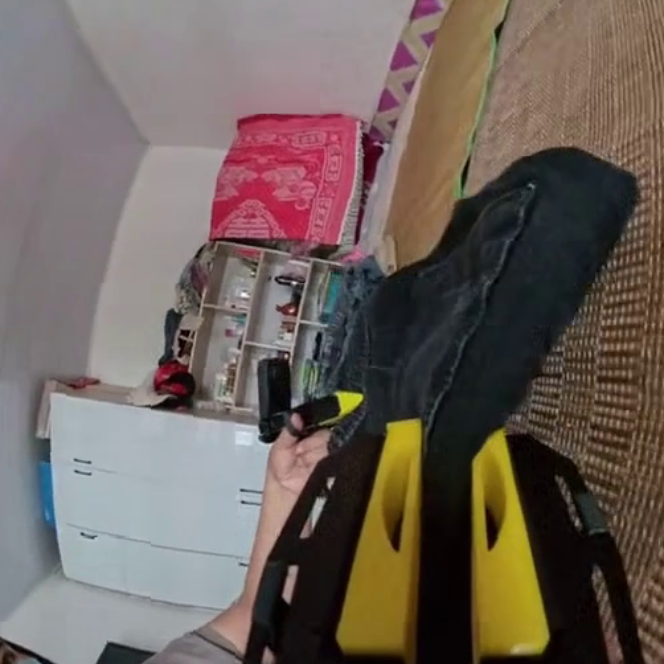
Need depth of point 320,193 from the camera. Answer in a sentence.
Point 320,193 lies at roughly 369 cm from the camera.
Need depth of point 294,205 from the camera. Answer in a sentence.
Point 294,205 lies at roughly 375 cm from the camera.
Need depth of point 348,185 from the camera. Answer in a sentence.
Point 348,185 lies at roughly 364 cm from the camera.
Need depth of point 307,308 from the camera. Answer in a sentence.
Point 307,308 lies at roughly 428 cm from the camera.
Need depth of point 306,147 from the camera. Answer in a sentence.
Point 306,147 lies at roughly 371 cm from the camera.
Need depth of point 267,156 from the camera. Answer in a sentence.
Point 267,156 lies at roughly 381 cm from the camera.
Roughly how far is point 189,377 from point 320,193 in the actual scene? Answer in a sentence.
The straight-line distance between point 189,377 and point 320,193 is 234 cm.
